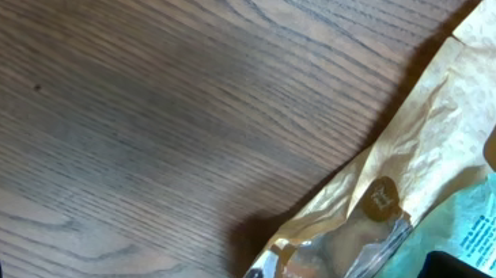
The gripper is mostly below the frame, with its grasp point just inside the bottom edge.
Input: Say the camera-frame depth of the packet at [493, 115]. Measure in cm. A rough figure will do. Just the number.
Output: 22
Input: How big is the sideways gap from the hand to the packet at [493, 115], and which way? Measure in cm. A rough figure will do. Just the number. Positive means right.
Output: 15
